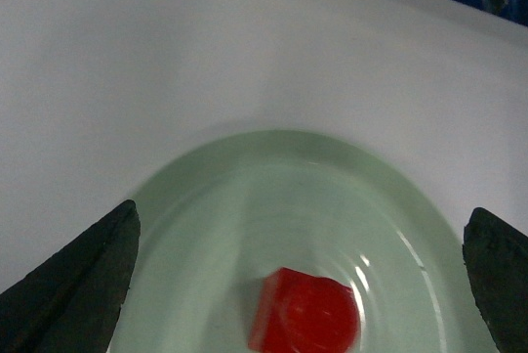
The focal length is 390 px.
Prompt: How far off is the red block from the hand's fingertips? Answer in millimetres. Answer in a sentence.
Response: The gap from the gripper tips to the red block is around 47 mm.

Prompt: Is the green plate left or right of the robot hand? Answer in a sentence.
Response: Relative to the gripper, the green plate is on the left.

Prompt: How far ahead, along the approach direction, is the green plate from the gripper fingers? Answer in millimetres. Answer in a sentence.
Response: The gripper's remaining advance to be level with the green plate is 73 mm.

